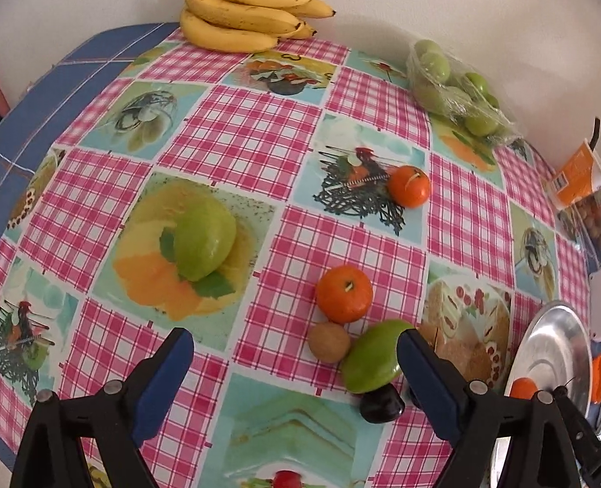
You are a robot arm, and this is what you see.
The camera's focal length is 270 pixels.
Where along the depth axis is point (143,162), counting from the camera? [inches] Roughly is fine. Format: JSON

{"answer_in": 8}

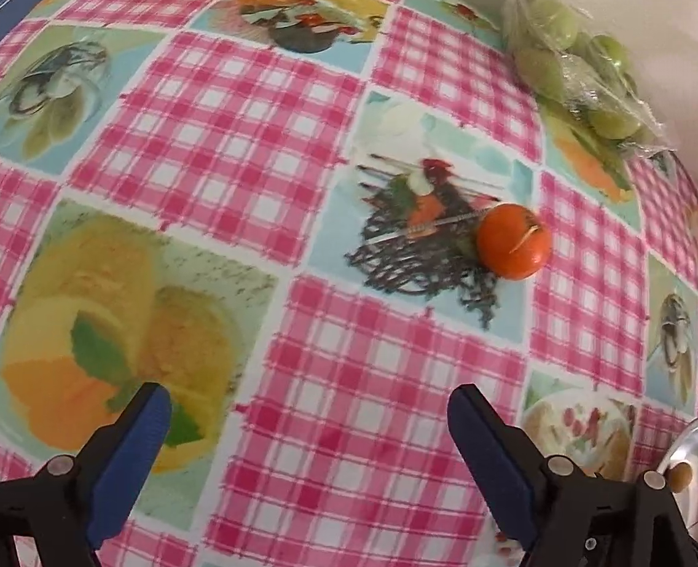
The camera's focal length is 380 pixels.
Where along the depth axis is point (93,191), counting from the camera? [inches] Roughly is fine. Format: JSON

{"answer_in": 6}

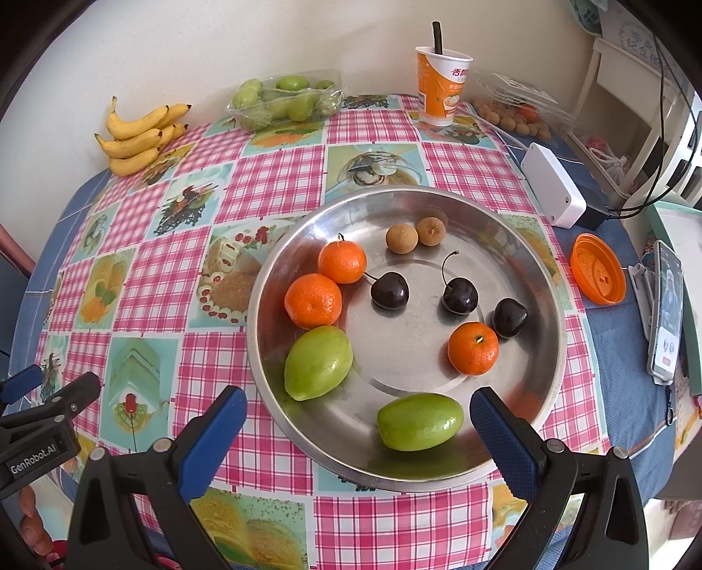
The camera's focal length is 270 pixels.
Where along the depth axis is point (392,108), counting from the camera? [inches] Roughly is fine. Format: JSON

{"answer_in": 14}

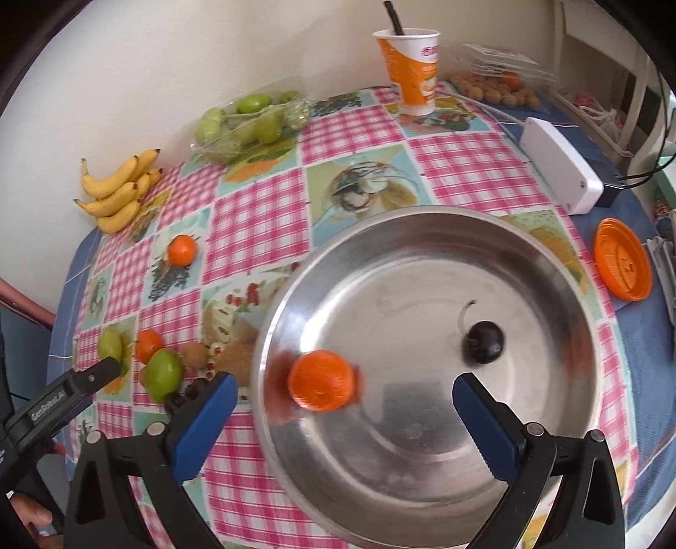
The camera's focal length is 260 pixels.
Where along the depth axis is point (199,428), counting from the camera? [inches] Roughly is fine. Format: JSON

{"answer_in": 3}

